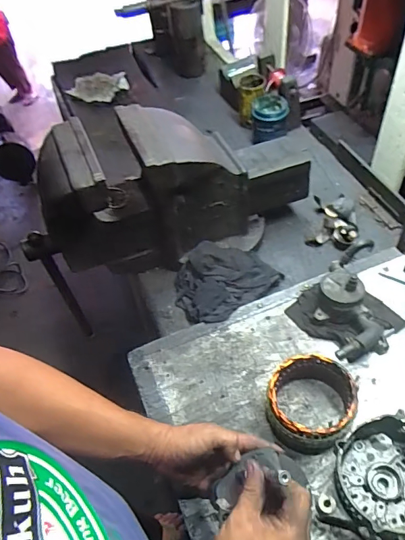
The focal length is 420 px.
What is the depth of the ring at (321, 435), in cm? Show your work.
Edge pixels: (311, 354), (311, 455)
True size ≈ 15.3 cm
Size in pixels = 455 - 354 = 101 px
Distance from the camera = focal length × true size / size in pixels = 420 × 15.3 / 101 = 63.6 cm
